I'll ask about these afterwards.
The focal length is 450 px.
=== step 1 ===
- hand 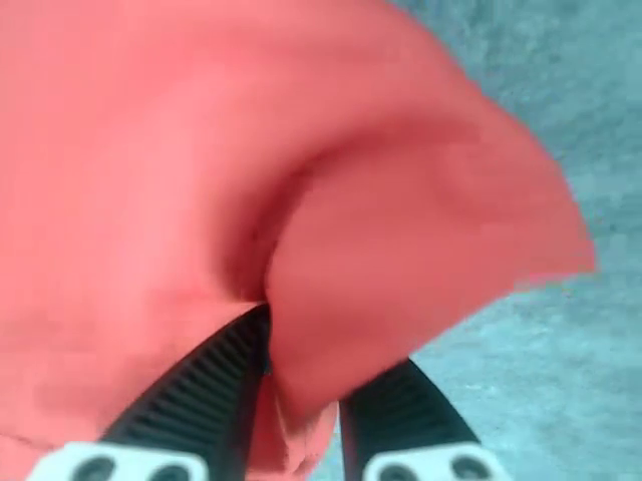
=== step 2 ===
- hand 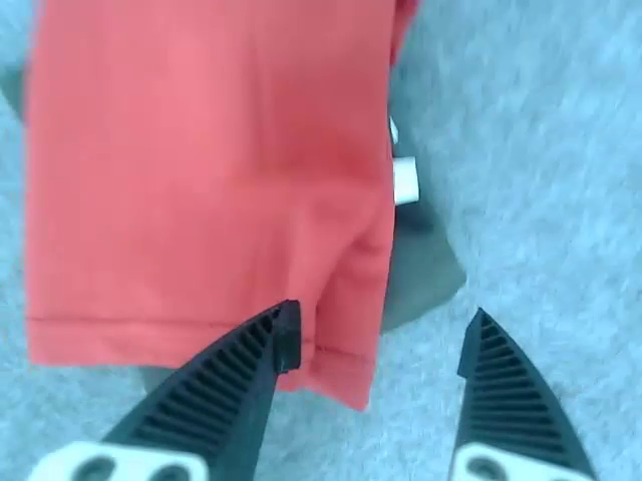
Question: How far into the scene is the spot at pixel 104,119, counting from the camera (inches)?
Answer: 7.0 in

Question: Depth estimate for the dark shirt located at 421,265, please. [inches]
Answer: 7.2 in

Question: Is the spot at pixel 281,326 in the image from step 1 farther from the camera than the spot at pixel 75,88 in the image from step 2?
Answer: no

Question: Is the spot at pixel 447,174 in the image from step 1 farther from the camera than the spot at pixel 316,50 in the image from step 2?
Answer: no

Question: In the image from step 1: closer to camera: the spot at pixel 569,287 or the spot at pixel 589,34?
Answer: the spot at pixel 589,34

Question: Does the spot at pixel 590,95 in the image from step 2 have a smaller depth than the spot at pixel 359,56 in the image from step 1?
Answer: no

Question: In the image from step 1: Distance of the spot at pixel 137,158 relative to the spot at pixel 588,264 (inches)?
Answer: 4.8 in

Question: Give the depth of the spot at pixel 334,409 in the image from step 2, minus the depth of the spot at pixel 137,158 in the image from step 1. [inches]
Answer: 4.4 in

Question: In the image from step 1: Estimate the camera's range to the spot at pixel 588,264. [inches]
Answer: 4.9 in

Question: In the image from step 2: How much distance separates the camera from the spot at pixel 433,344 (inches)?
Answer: 8.7 in

